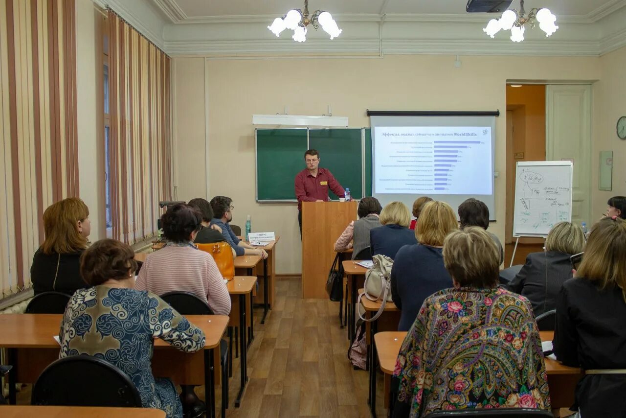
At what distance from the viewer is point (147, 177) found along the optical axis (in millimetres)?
5711

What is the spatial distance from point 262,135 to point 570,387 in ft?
17.3

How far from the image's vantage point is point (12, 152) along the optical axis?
322 centimetres

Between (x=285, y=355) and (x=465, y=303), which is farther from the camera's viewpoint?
(x=285, y=355)

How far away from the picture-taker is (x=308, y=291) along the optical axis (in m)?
5.62

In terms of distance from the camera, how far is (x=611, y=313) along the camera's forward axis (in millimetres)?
1707

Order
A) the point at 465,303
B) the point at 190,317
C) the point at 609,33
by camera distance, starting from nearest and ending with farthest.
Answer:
the point at 465,303, the point at 190,317, the point at 609,33

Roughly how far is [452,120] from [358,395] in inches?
185

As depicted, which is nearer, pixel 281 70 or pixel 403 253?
pixel 403 253

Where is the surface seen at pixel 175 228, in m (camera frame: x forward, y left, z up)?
(2.61, 0.74, -0.10)

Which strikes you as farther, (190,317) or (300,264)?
(300,264)

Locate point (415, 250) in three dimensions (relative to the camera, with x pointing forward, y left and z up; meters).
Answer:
(2.46, -0.52, -0.21)

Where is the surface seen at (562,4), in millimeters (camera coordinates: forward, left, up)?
(6000, -3073, 2524)

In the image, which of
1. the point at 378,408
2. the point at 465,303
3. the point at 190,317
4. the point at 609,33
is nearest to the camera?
the point at 465,303

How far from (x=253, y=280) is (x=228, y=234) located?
956mm

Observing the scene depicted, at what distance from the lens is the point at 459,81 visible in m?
6.84

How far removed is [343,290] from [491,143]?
357cm

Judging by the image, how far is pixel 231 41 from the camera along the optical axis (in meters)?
6.75

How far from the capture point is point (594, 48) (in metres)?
6.82

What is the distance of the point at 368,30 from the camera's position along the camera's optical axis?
670 centimetres

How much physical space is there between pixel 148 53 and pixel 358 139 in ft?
9.59

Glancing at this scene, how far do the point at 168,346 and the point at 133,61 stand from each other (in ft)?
13.4

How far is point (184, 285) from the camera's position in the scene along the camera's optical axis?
2.61m
